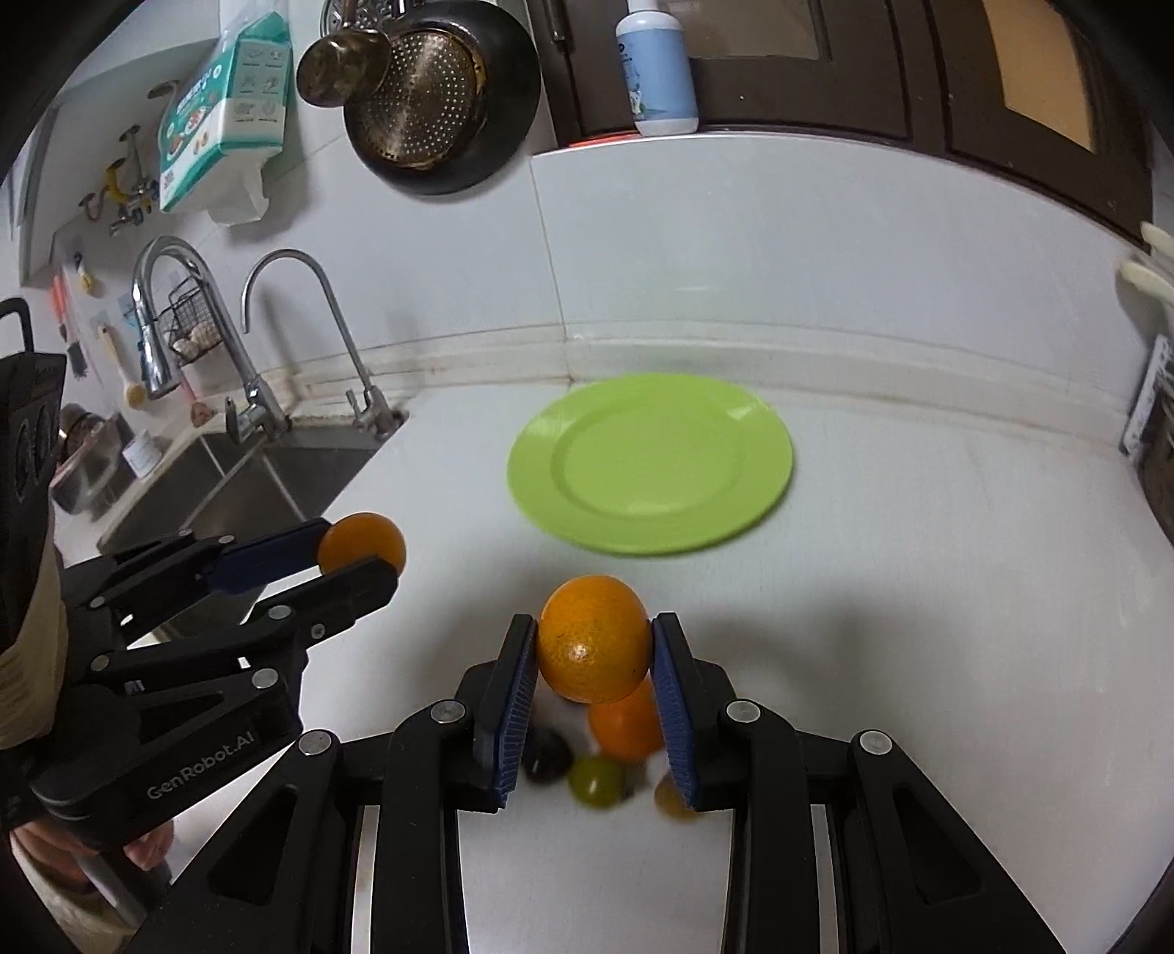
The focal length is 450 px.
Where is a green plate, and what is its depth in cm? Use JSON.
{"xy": [642, 461], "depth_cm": 34.8}
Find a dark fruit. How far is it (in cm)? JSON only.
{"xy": [548, 756], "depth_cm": 17.8}
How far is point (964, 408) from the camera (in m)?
0.34
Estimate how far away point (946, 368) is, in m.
0.32
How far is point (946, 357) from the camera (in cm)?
32.3
